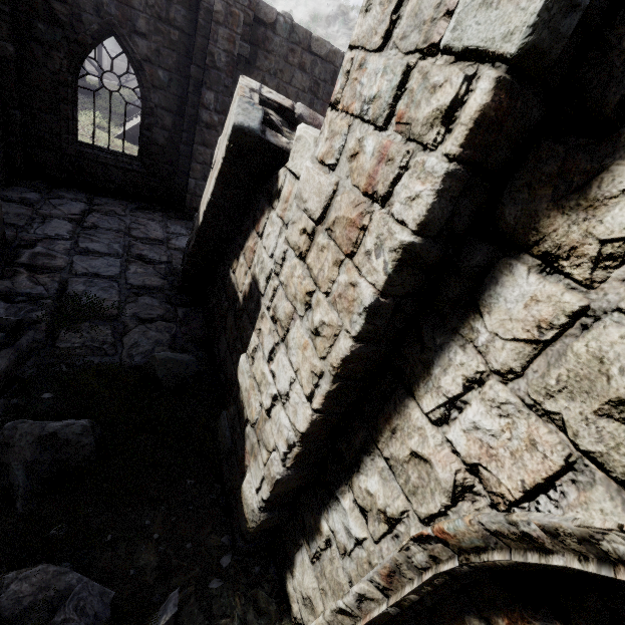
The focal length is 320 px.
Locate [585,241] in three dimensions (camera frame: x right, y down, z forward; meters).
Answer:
(1.03, -0.27, 1.20)

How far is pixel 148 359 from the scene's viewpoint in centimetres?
501

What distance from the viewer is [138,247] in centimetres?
798

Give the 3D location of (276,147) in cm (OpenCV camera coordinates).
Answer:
(-43, -197, 384)

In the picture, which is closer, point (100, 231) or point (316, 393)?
point (316, 393)

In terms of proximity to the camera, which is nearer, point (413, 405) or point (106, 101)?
point (413, 405)

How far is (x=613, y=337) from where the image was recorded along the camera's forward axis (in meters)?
1.11

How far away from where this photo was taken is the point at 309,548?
2.73 m

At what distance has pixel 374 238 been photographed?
171 centimetres

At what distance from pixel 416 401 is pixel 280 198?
275 cm

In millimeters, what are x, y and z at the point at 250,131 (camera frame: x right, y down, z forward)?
(-707, -2054, 3653)

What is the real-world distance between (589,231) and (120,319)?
6.51 metres

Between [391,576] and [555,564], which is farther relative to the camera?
[391,576]

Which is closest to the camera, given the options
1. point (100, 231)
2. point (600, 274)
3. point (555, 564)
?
point (600, 274)

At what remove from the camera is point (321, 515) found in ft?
8.54

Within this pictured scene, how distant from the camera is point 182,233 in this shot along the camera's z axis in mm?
9370

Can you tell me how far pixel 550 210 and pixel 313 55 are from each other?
11047mm

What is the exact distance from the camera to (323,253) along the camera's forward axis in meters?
2.15

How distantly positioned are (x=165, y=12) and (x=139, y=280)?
678 centimetres

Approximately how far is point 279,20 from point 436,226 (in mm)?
10645

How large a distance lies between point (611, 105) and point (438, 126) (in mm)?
586

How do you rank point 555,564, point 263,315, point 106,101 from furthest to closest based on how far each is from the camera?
point 106,101, point 263,315, point 555,564

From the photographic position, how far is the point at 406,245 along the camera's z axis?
1.53 m
